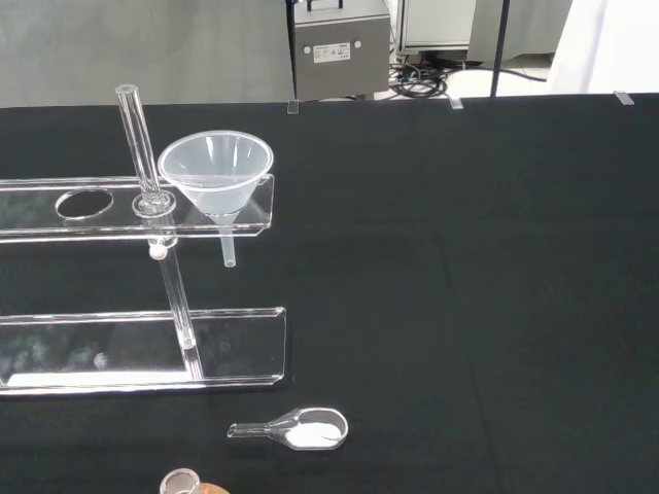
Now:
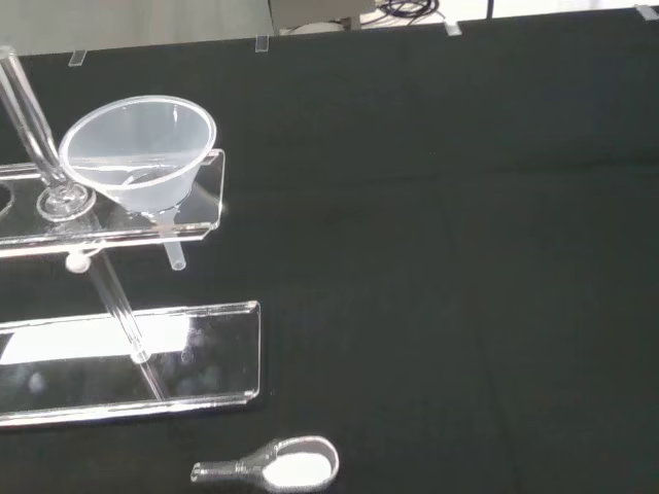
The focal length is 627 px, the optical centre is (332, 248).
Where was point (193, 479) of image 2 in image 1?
[229, 436]
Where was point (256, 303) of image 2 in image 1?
[283, 308]
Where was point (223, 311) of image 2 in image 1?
[255, 314]
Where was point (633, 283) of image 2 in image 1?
[596, 310]
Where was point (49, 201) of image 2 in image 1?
[141, 203]
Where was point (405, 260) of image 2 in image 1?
[407, 283]
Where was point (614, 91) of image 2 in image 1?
[590, 160]
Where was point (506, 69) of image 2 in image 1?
[499, 138]
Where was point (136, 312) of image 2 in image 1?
[188, 309]
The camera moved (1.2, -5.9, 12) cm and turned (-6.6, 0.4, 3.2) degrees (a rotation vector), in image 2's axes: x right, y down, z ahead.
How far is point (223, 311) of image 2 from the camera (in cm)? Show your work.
In image 1: (255, 314)
Lens distortion: small
With the camera's turn undone = (255, 314) rotated by (6.6, -0.4, -3.2) degrees = (253, 246)
Disparity in y = 246 - 311 = -65 px
Pixels from centre = 246 - 248 = -2 px
Depth = (focal length · move down - pixels from centre · move ahead) / disparity = (627 · (-5.9) - (-2) · 12) / (-65) = (-3699.3 - (-24)) / (-65) = -3675.3 / (-65) = 56.5 cm
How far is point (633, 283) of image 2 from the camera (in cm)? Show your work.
In image 1: (596, 310)
Lens distortion: small
With the camera's turn undone = (596, 310) rotated by (6.6, -0.4, -3.2) degrees = (591, 223)
Disparity in y = 223 - 283 = -60 px
Pixels from centre = 223 - 248 = -25 px
Depth = (focal length · move down - pixels from centre · move ahead) / disparity = (627 · (-5.9) - (-25) · 12) / (-60) = (-3699.3 - (-300)) / (-60) = -3399.3 / (-60) = 56.7 cm
